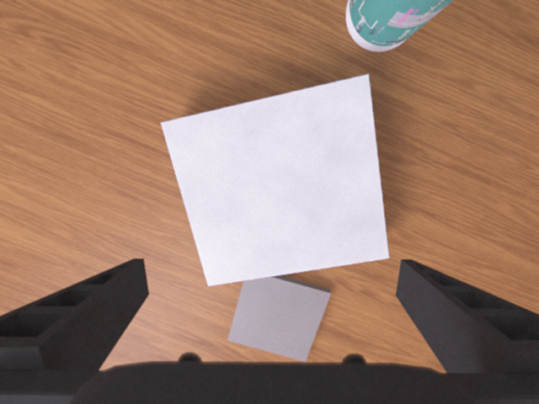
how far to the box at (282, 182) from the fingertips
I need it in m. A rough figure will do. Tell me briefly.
Looks like 0.15 m.
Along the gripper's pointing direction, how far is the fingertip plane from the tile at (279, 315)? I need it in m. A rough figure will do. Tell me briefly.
Approx. 0.17 m.
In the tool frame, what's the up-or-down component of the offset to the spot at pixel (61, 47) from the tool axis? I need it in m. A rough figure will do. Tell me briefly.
Shift 0.14 m up to line up.
